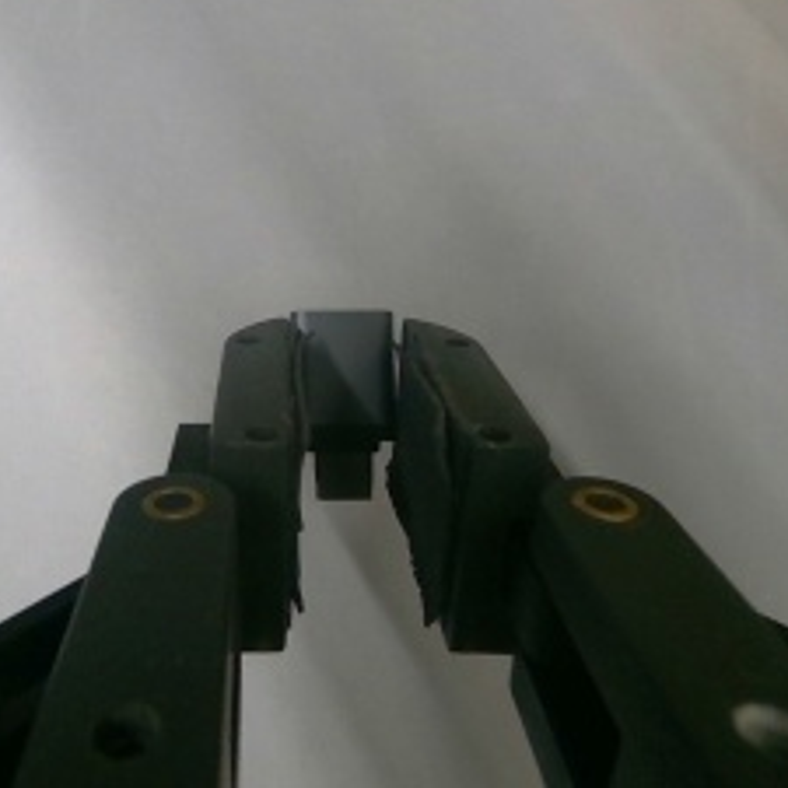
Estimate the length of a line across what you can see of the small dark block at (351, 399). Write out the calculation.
Real size ~ 2.6 cm
Opposite edges: (342, 311), (363, 499)
Size in pixels = sqrt((363 - 342)**2 + (499 - 311)**2) = 189 px
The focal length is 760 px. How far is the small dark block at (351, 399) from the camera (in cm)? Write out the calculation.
Depth = focal length * real size / size in pixels = 760 * 2.6 / 189 = 10.5 cm
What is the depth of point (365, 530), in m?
0.131
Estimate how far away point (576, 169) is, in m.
0.147
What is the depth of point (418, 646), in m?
0.128
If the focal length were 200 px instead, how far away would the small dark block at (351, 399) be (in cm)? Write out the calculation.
Depth = focal length * real size / size in pixels = 200 * 2.6 / 189 = 2.8 cm
